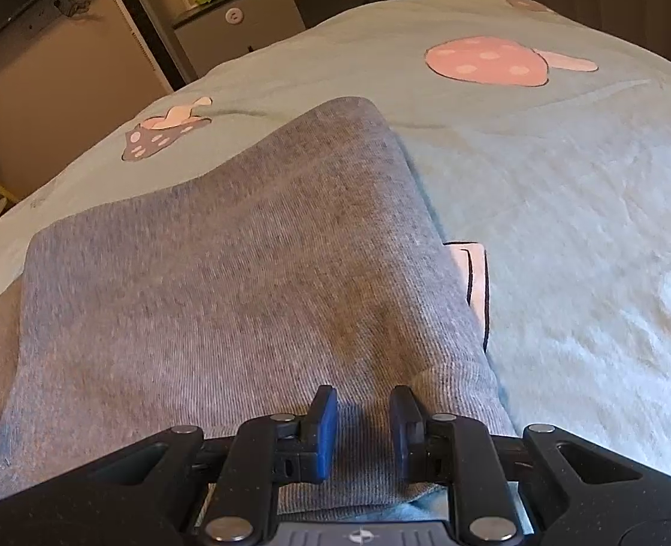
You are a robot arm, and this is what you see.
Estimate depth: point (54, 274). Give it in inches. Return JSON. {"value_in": 10.3}
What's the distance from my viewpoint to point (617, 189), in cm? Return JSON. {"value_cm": 19.8}
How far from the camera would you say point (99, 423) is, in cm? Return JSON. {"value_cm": 17.6}
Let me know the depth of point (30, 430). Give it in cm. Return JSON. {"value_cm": 18.1}
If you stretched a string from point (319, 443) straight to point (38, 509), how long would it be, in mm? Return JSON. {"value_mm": 61}
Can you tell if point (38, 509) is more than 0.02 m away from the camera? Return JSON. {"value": true}
